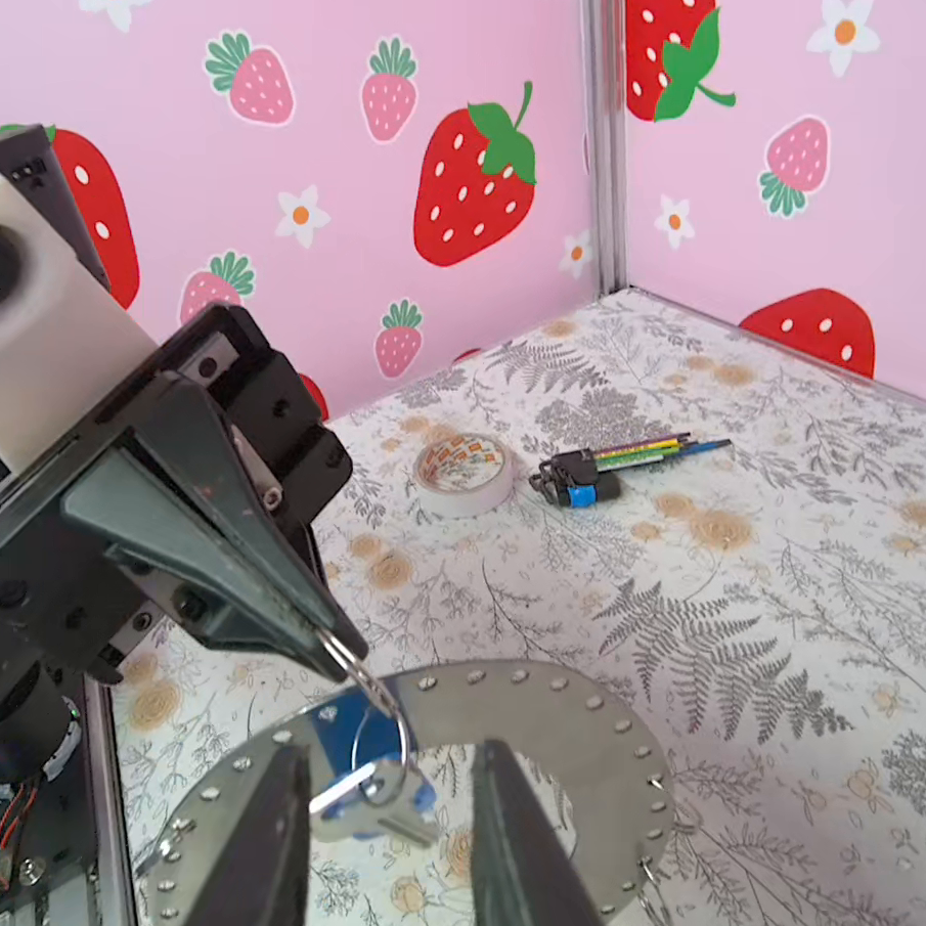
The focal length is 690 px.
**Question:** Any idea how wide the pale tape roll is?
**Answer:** About 9.0 centimeters.

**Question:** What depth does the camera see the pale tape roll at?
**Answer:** Around 64.3 centimeters.

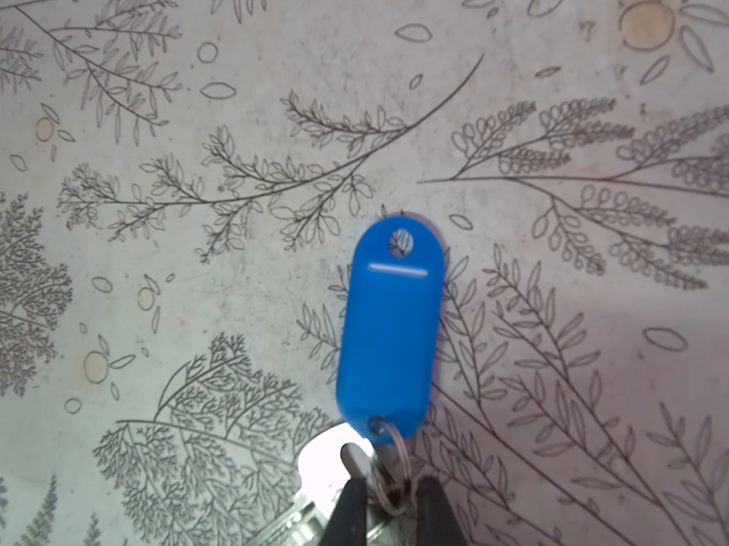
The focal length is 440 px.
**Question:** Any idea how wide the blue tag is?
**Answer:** About 2.1 centimeters.

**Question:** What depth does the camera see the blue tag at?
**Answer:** Around 9.9 centimeters.

